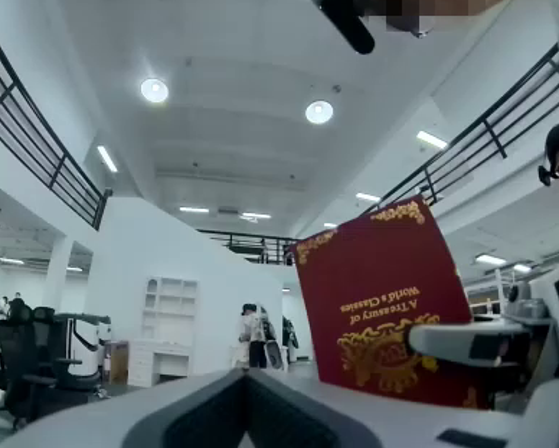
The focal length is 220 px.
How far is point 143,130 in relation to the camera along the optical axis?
4796mm

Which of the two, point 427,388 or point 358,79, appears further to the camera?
point 358,79

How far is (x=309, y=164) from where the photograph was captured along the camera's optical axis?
6.406 metres

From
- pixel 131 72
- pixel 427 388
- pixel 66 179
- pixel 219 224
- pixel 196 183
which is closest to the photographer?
pixel 427 388

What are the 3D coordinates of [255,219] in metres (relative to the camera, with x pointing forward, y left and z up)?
(8.733, 0.944, 0.187)

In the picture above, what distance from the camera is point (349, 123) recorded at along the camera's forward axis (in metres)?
5.038

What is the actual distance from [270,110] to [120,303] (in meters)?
5.044

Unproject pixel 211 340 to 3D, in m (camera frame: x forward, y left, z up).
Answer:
(3.185, 1.129, -1.961)

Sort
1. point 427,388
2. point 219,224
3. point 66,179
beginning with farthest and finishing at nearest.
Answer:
point 219,224
point 66,179
point 427,388

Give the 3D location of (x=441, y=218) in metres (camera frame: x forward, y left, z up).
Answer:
(2.775, -2.260, 0.150)

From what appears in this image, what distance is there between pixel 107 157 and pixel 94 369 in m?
5.303

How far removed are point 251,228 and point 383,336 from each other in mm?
8908

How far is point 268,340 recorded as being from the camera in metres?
3.044

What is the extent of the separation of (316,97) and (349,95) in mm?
689

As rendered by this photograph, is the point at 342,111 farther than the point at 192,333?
Yes

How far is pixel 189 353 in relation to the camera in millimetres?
2675

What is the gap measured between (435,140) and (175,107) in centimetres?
607.0

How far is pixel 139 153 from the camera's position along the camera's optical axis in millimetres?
5137

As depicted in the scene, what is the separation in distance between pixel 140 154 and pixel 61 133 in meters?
2.867

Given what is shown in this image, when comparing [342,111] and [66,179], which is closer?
[66,179]

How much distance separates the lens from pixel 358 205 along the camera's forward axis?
7625mm

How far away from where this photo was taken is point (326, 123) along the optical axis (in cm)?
513.1

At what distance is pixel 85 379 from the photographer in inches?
62.79
